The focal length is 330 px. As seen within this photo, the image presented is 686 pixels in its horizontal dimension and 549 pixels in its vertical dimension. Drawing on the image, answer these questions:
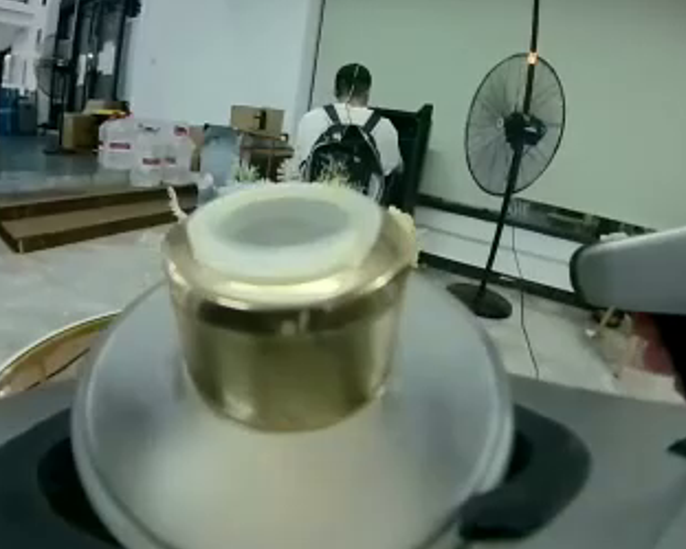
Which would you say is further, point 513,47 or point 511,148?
point 513,47

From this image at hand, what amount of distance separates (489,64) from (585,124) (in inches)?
32.04

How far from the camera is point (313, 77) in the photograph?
252.4 cm

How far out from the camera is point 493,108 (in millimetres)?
1732

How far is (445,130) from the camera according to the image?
2335mm

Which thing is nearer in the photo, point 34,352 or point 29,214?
point 34,352

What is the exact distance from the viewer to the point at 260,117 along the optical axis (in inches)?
97.80

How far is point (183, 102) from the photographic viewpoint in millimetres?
2863

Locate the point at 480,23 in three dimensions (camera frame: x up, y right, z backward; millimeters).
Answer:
(1778, 1102, -1977)

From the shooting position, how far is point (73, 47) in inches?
139.64

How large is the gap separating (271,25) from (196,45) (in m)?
0.92

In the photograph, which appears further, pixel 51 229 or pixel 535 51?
pixel 535 51

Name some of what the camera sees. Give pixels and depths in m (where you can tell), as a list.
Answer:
- container (291, 367)
- fan (511, 139): 1.681 m

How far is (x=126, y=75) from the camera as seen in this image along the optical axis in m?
3.38

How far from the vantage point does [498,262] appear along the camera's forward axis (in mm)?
2326

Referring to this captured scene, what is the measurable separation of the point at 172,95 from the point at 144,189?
138.6 centimetres

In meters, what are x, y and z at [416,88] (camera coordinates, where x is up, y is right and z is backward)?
(1.389, 0.611, -2.294)

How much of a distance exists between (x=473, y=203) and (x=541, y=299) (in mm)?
843
